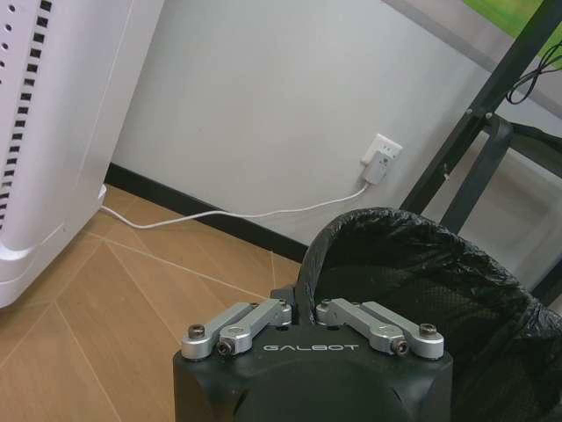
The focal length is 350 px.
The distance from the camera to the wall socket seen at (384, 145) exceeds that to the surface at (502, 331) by 64.6cm.
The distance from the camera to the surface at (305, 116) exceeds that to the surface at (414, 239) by 60.9cm.
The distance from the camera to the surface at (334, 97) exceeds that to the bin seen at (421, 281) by 57.7cm.
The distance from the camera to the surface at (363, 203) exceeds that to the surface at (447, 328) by 70.2cm.
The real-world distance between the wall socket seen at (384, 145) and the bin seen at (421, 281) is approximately 69.0cm.
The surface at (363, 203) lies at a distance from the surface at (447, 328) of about 72.0cm.
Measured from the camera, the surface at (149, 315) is 60.7cm away.
